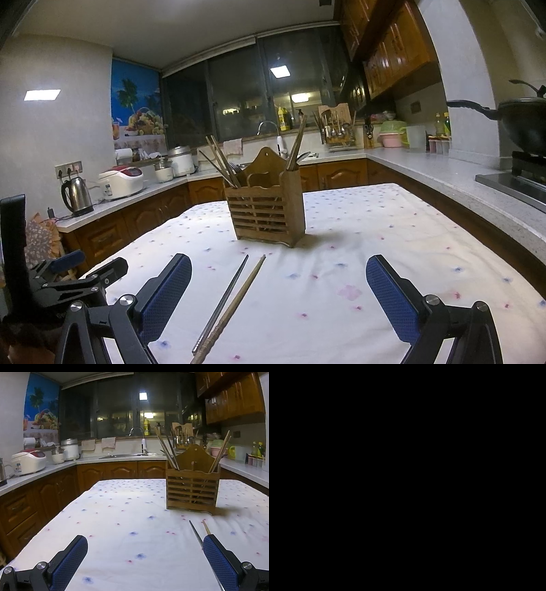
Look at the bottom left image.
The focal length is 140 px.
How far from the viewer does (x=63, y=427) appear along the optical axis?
83.88 inches

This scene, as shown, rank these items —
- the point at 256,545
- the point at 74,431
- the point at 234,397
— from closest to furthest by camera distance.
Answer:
1. the point at 256,545
2. the point at 234,397
3. the point at 74,431

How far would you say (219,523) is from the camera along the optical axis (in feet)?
0.93

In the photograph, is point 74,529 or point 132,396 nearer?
point 74,529

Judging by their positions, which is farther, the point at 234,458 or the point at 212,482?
the point at 234,458

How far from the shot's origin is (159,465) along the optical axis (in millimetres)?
1408

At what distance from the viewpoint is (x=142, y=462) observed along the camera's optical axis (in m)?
1.42

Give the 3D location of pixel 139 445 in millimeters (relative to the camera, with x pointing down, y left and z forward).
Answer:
(-485, -63, 1898)

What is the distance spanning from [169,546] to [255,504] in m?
0.37

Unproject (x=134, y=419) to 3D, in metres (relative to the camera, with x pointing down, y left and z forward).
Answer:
(-0.926, 0.016, 1.974)

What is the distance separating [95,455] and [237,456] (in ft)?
5.87

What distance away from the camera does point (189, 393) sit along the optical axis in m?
1.79

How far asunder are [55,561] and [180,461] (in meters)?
0.40

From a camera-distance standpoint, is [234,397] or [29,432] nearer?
[234,397]

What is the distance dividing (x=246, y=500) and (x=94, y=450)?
195.2 cm

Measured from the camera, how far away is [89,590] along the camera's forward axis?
14.5 centimetres

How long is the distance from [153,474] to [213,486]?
3.687 feet

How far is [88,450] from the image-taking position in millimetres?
1996

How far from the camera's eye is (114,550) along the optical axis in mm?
233

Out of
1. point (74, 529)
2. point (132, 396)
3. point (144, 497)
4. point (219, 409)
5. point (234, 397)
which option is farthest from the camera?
point (132, 396)

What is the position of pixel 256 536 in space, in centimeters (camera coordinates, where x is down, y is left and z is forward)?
(11.3, -26.9, 20.7)

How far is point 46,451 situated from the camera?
1.61 meters

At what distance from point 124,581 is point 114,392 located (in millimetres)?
2379
